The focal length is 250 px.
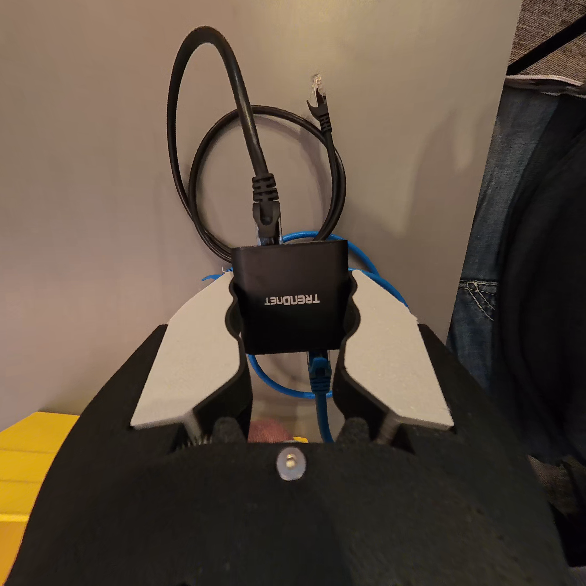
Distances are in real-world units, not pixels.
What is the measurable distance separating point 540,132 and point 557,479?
1732mm

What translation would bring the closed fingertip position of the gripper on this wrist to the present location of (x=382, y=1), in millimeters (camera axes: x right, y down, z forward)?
(75, -234, 63)

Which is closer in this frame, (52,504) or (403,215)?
(52,504)

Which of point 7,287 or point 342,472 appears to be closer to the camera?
point 342,472

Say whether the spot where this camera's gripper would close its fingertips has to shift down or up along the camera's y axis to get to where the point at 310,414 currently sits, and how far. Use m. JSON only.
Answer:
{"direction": "down", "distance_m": 0.141}

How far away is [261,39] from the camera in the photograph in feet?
0.661

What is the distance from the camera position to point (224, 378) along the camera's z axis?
7.0 cm

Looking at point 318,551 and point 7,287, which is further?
point 7,287

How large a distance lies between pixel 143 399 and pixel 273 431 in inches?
8.90

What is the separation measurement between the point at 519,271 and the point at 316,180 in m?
0.223

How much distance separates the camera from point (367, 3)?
0.674 feet

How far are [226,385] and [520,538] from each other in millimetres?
65

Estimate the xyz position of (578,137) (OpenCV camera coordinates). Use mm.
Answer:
(275, -150, 237)

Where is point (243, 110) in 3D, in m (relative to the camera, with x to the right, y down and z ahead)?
(-0.022, -0.080, 0.107)

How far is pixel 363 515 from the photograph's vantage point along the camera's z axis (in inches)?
1.67

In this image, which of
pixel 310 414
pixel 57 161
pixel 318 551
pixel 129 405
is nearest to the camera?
pixel 318 551

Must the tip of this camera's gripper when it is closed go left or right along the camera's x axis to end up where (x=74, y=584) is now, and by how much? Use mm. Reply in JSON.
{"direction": "left", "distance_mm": 32}

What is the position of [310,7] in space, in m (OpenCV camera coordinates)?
(0.015, -0.234, 0.201)

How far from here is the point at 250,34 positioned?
20.0 cm

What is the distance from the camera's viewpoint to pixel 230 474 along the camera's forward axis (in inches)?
1.87

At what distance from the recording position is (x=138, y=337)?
232mm

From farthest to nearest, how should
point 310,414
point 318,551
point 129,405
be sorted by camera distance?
point 310,414, point 129,405, point 318,551

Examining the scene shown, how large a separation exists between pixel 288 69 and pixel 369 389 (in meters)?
0.258

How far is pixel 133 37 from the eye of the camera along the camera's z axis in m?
0.191

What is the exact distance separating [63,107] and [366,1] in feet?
0.857

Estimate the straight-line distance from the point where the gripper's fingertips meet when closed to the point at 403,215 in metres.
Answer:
0.158

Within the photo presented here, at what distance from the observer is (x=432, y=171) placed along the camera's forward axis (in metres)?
0.235
